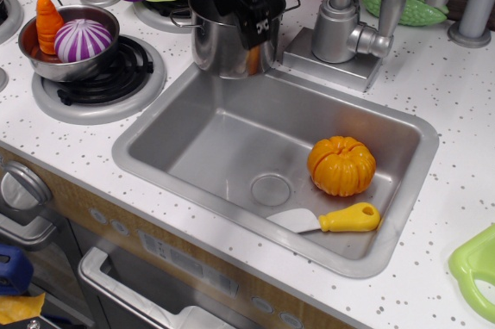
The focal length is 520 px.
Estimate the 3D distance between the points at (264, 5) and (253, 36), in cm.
5.3
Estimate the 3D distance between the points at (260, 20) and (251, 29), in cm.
1.6
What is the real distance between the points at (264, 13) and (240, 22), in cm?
2.1
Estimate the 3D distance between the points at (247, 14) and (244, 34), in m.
0.021
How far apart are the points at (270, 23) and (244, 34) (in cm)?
2.4
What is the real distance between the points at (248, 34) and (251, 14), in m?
0.021
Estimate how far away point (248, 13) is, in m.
0.426
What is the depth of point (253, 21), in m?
0.432
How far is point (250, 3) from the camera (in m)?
0.413
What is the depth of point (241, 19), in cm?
42.7
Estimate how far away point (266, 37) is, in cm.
46.9
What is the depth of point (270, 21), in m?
0.441
